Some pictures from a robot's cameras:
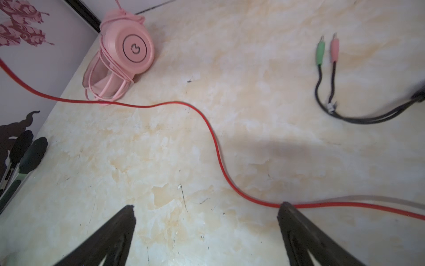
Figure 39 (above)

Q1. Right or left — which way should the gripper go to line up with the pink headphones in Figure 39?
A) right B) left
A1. B)

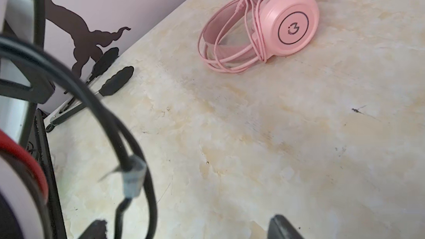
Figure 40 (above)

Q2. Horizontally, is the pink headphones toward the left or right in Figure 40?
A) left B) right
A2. B)

